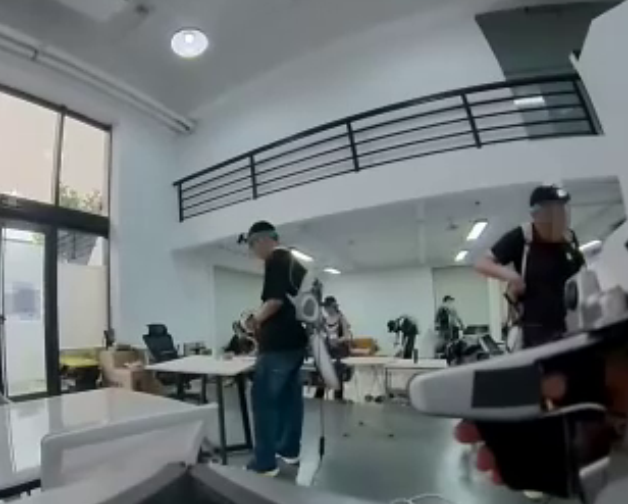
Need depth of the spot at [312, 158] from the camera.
Approximately 448 centimetres.
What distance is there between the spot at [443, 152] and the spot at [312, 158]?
Approximately 165 centimetres.
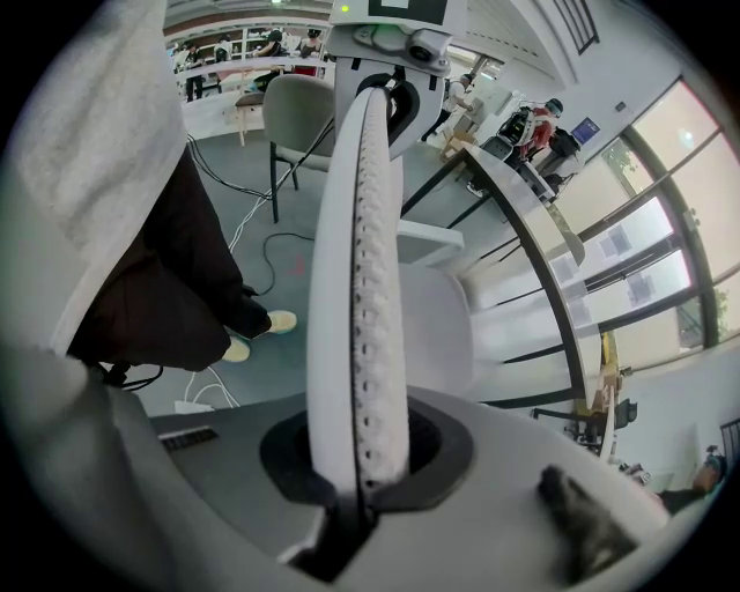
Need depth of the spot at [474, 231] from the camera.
Approximately 162 centimetres.
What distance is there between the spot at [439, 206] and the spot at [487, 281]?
Approximately 86 centimetres.
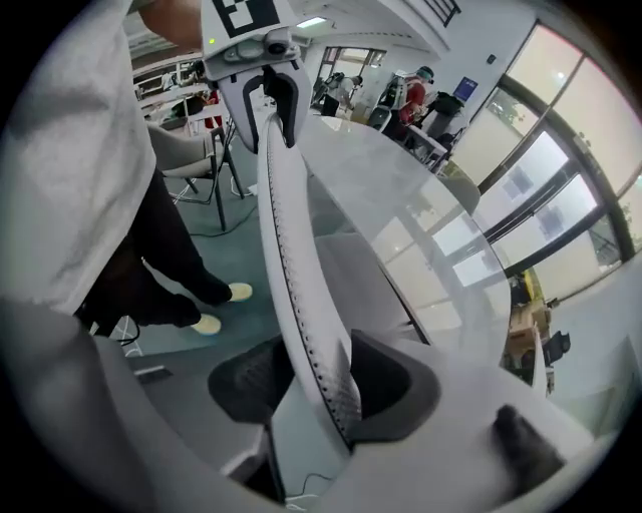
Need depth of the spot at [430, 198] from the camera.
Approximately 45 centimetres.
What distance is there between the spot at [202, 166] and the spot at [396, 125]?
Approximately 249 centimetres.
